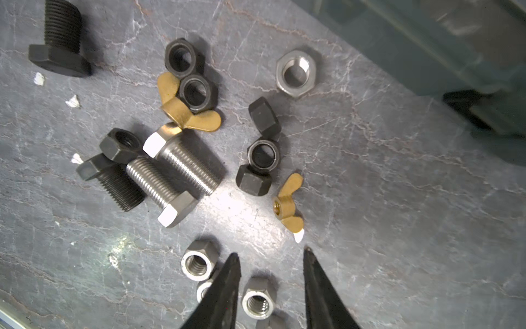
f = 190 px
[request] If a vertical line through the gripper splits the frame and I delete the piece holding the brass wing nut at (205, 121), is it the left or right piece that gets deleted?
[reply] left
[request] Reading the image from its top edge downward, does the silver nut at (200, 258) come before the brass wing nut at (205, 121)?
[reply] no
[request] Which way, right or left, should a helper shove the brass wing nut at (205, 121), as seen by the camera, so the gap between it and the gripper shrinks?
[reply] right
